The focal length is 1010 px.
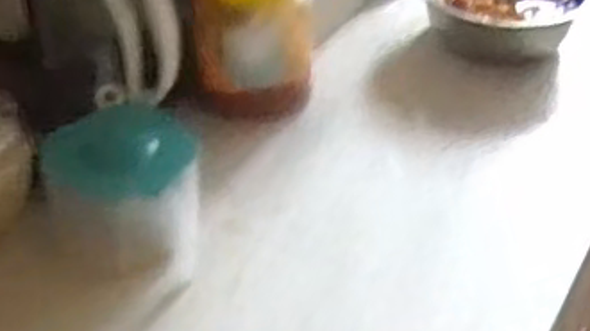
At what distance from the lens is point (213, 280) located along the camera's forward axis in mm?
862

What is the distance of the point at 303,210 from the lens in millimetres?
939

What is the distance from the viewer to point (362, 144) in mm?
1009

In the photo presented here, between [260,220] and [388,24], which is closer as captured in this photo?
[260,220]

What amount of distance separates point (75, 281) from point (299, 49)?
31.4cm

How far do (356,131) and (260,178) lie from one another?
0.114 metres

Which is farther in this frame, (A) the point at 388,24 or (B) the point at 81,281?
(A) the point at 388,24

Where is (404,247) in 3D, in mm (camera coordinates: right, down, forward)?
(98, 73, 902)

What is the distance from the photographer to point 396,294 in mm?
851

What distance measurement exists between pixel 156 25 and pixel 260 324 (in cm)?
29.2

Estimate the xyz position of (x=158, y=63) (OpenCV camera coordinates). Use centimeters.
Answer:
(-12.4, -9.4, 94.9)

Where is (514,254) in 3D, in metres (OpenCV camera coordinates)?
(0.193, 0.080, 0.886)

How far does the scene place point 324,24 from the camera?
1.236 meters

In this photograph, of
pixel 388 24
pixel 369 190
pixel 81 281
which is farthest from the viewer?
pixel 388 24

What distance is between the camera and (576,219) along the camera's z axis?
91.6 centimetres

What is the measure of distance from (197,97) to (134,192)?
7.78 inches

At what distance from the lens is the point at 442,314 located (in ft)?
2.724

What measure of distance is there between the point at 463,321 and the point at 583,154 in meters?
0.272

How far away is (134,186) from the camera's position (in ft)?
2.905

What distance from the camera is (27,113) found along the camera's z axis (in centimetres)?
87.6

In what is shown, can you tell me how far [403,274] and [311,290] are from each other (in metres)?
0.082

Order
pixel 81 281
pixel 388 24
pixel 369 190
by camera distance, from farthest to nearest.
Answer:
1. pixel 388 24
2. pixel 369 190
3. pixel 81 281
